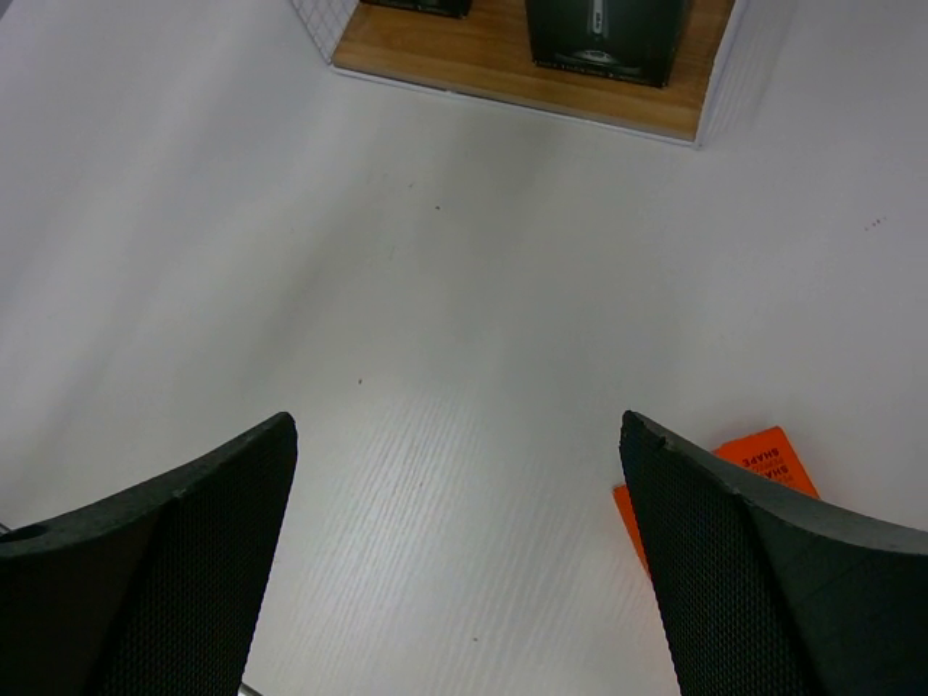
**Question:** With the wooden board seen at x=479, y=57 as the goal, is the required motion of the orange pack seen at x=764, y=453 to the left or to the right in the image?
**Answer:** left

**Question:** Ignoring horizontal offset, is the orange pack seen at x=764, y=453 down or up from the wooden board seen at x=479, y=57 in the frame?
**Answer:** down

